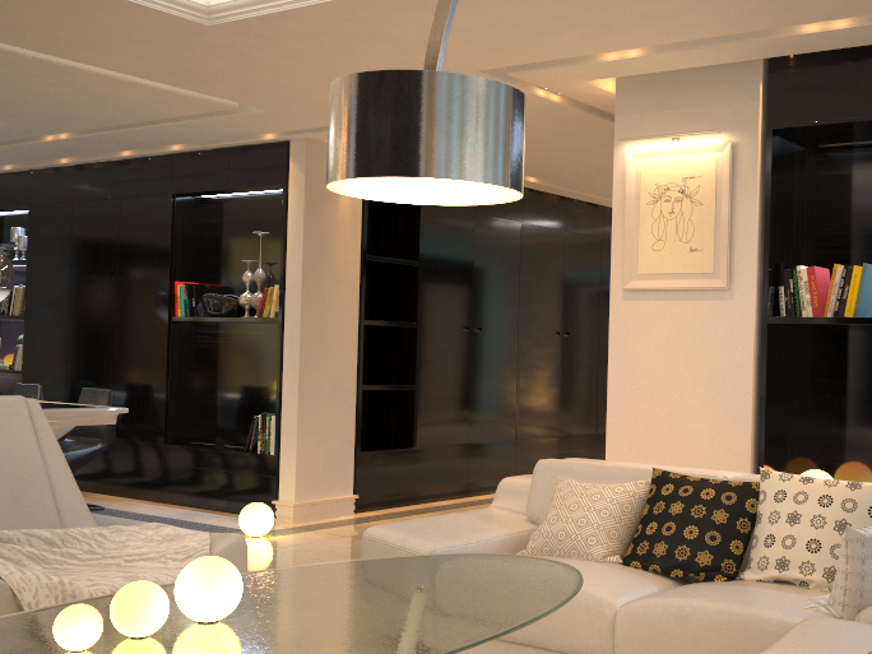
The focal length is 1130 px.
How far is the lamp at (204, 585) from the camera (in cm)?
250.4
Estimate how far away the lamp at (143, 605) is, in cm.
235.8
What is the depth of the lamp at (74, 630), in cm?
224.1
